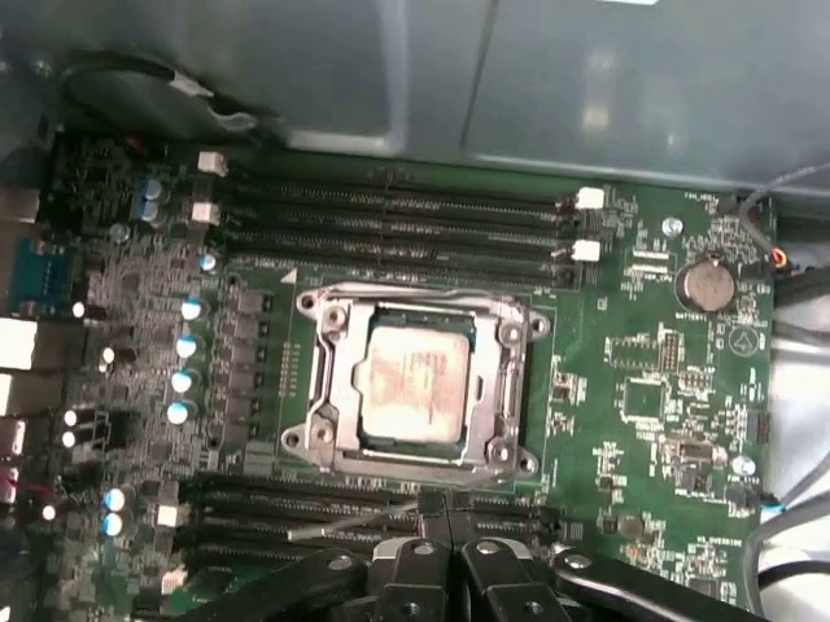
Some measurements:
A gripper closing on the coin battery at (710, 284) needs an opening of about 1 inch.
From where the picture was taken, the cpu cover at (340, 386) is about 8 inches away.
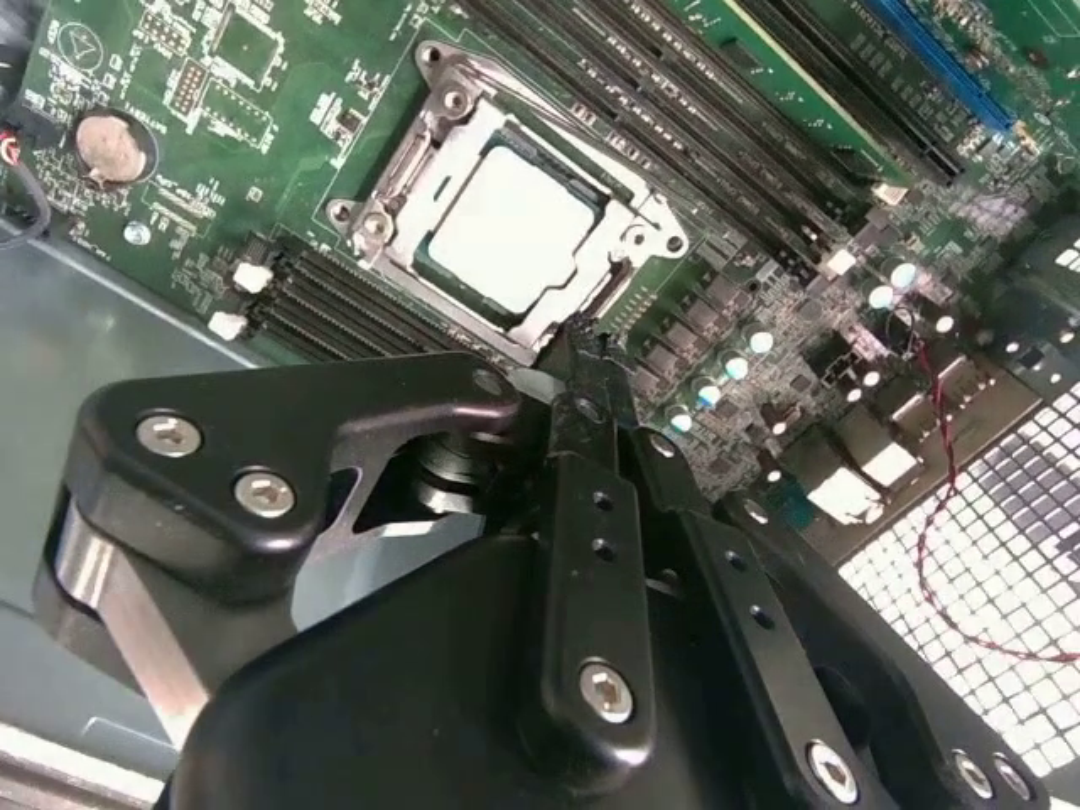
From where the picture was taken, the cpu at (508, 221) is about 8 inches away.
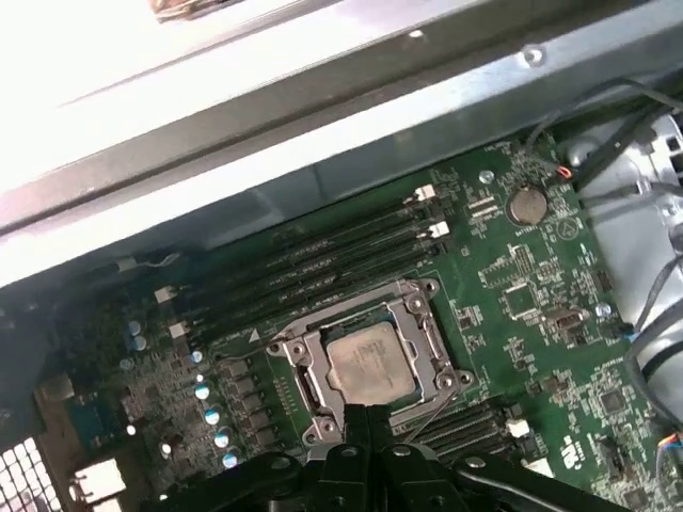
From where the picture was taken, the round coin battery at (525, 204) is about 9 inches away.
